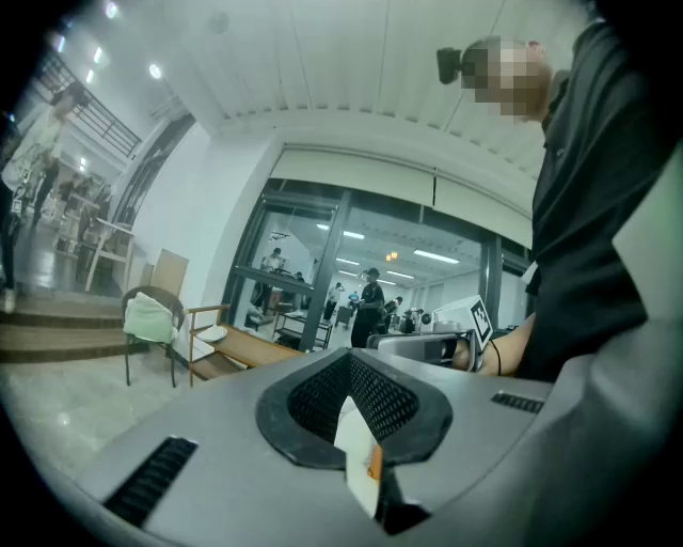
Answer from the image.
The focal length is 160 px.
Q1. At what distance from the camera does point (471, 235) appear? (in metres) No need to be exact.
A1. 1.52 m.

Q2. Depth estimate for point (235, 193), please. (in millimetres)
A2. 1224 mm.

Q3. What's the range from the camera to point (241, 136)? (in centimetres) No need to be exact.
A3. 141 cm.

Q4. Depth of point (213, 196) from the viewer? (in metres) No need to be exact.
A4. 1.25 m or so.

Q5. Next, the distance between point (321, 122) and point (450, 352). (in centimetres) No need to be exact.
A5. Roughly 204 cm in a straight line.

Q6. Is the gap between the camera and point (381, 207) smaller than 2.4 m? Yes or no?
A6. yes

